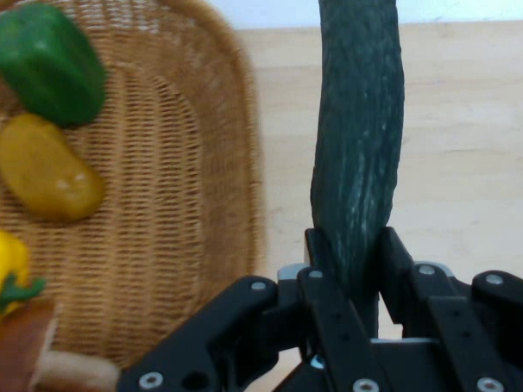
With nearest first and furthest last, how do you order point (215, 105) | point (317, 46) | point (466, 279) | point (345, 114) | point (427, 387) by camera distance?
point (427, 387), point (345, 114), point (466, 279), point (215, 105), point (317, 46)

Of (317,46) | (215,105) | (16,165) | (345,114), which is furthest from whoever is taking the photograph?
(317,46)

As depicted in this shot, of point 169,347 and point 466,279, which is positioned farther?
point 466,279

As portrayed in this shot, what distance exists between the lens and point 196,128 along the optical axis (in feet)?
1.432

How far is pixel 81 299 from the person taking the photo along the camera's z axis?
37.7 centimetres

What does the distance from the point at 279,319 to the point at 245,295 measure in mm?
12

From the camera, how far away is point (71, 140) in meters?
0.429

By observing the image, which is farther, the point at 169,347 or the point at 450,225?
the point at 450,225

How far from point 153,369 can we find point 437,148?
0.389m

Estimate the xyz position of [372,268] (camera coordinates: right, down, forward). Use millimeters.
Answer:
(40, 26, 185)

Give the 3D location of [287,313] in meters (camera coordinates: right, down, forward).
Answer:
(0.007, 0.032, 0.143)

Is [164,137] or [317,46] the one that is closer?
[164,137]

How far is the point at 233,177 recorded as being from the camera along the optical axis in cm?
39.3

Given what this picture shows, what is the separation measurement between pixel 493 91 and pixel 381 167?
0.345 m

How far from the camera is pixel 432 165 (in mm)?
441

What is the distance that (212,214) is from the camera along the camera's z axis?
40.2 centimetres

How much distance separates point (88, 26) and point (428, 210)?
326 millimetres

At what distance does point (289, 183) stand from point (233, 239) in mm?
75

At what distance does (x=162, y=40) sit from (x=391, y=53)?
309mm

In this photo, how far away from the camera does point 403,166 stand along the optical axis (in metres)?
0.440

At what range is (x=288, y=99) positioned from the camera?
1.519 feet

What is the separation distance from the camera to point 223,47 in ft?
1.347

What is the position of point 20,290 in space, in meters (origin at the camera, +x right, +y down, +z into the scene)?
(-0.153, 0.061, 0.338)
